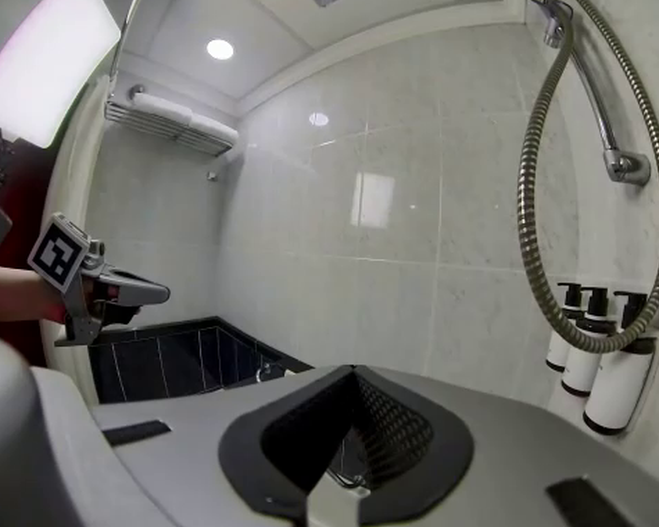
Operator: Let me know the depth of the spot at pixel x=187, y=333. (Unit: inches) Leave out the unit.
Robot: 41.0
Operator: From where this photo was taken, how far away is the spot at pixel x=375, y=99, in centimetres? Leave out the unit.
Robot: 56.9
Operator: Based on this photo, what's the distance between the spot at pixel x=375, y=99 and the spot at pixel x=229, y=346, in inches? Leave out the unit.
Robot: 52.0
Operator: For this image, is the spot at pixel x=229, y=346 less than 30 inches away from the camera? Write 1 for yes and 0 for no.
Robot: 0
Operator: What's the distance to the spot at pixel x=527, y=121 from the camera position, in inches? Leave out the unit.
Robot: 12.4
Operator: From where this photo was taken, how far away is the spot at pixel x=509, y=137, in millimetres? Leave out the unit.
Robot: 349
